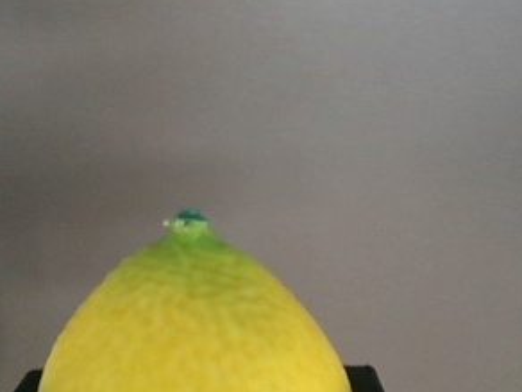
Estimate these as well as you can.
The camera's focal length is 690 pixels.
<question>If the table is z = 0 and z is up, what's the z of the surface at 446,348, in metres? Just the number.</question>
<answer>0.000</answer>
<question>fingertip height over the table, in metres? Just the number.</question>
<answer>0.195</answer>
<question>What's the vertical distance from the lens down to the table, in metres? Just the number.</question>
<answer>0.339</answer>
